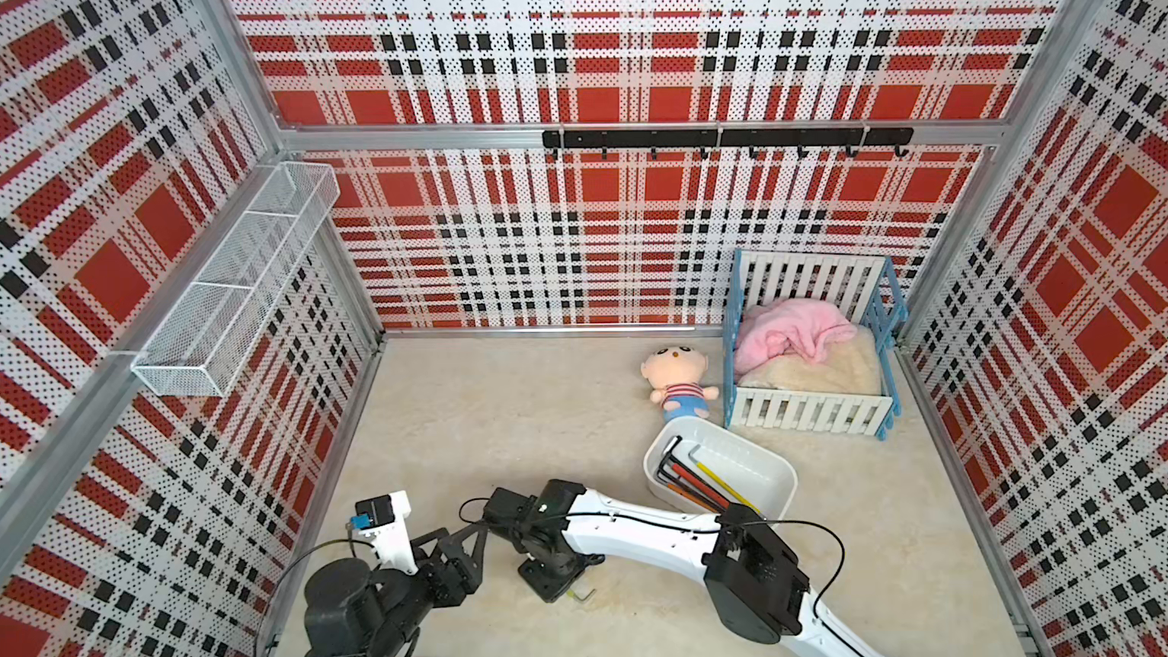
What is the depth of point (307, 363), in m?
1.03
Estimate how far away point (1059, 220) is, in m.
0.84
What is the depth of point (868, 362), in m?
1.06
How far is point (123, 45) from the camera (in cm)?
65.0
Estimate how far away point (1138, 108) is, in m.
0.71
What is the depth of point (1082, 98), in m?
0.80
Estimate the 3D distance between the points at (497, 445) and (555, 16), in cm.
70.6
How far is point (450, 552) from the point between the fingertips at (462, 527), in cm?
9.1
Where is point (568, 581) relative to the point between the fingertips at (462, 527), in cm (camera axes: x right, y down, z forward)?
12.5, 10.0, 8.9
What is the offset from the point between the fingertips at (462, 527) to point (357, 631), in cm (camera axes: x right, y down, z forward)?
-4.1, 4.3, -19.8
